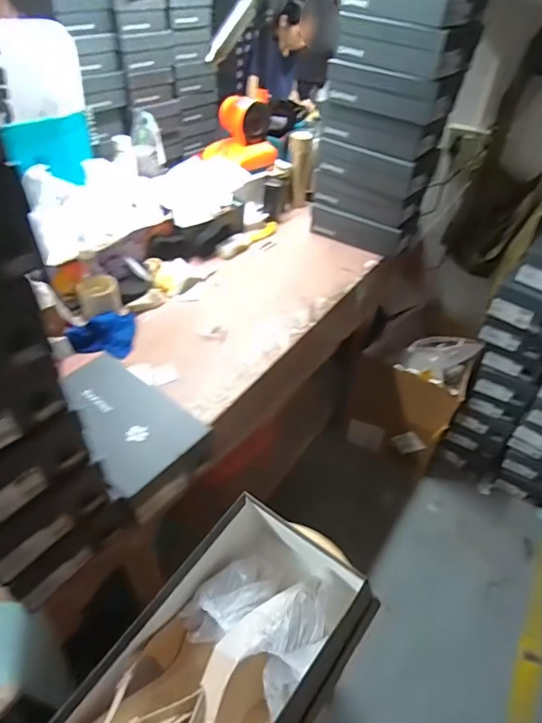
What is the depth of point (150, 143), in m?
1.466
